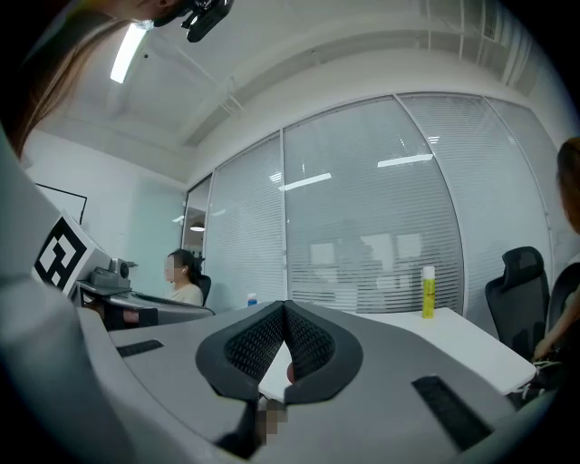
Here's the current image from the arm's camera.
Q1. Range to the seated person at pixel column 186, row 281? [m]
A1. I'd estimate 0.899 metres.

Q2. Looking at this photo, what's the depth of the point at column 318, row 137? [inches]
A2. Looks like 37.0 inches.

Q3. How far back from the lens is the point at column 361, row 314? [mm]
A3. 606 millimetres, roughly.

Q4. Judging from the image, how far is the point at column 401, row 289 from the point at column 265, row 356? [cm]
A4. Just about 80.0 centimetres.

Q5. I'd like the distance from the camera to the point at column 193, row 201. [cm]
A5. It's roughly 195.1 centimetres from the lens.

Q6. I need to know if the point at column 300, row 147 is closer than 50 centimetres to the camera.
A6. No.

